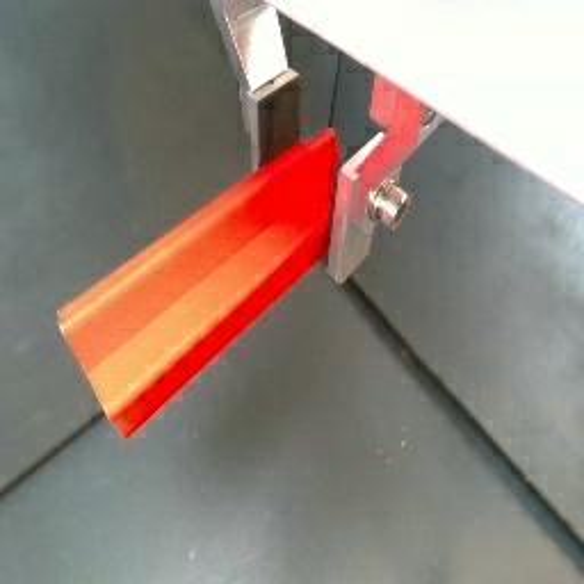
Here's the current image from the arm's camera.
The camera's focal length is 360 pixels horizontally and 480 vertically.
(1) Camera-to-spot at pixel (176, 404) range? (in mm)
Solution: Its depth is about 240 mm.
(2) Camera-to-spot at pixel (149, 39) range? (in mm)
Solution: Its depth is about 222 mm.
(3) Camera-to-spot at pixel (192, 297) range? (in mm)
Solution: Its depth is about 114 mm.
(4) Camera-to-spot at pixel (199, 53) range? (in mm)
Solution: Its depth is about 238 mm.
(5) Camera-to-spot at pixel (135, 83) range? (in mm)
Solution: Its depth is about 221 mm.
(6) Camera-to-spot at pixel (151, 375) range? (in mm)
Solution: Its depth is about 101 mm.
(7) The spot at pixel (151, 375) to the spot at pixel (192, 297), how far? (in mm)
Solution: It's about 22 mm.
